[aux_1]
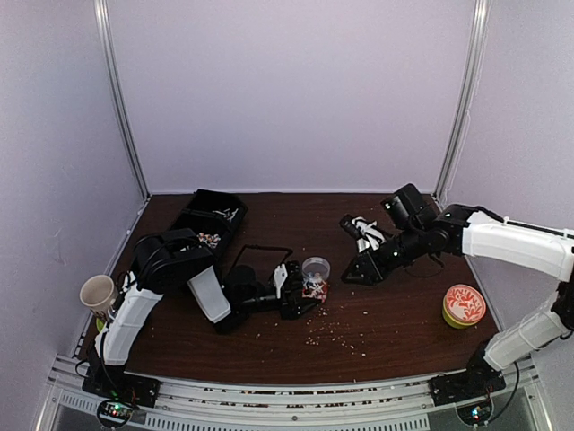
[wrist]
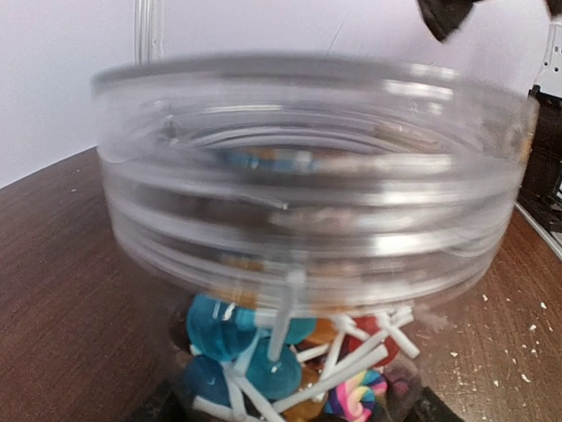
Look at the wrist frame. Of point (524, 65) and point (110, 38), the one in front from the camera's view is point (524, 65).
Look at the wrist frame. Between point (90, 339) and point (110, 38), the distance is 632 mm.
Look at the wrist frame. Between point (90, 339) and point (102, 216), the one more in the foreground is point (90, 339).
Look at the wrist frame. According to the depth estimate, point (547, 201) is 303 mm from the camera.
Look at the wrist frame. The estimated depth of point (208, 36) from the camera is 576 mm.
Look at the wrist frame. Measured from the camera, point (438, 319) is 153 mm away.
